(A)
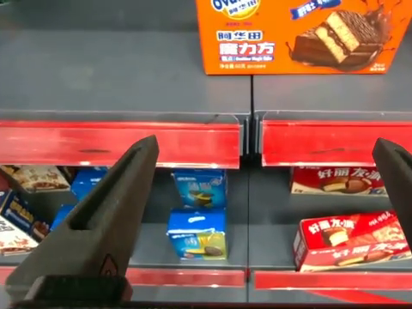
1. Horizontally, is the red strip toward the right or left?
right
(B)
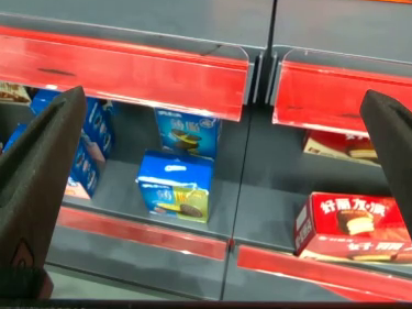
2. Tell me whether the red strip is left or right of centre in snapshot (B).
left
